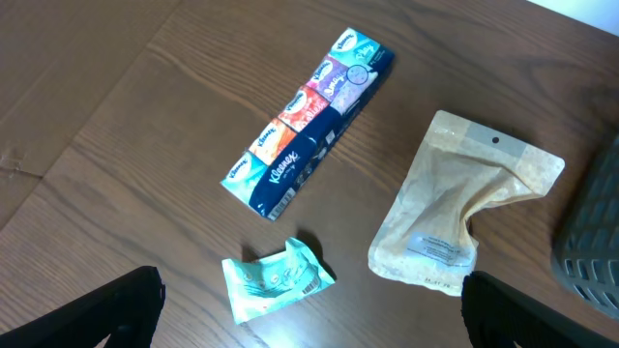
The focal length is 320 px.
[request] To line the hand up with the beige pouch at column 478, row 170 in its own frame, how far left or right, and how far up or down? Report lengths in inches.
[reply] The in-plane displacement from the gripper axis to the beige pouch at column 478, row 170 amounts to 7.8 inches to the right and 3.4 inches down.
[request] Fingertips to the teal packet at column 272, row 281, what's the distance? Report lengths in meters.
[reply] The teal packet at column 272, row 281 is 0.302 meters away.
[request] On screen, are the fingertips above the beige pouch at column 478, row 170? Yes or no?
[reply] No.
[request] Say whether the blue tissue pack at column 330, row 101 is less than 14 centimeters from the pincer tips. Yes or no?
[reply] No
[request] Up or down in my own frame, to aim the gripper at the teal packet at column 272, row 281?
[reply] For pointing at the teal packet at column 272, row 281, the required vertical shift in the gripper frame is down.
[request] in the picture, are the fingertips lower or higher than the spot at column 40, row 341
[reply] In the picture, the fingertips appear higher than the spot at column 40, row 341.
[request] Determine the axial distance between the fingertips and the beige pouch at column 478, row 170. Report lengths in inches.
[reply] Close to 10.4 inches.
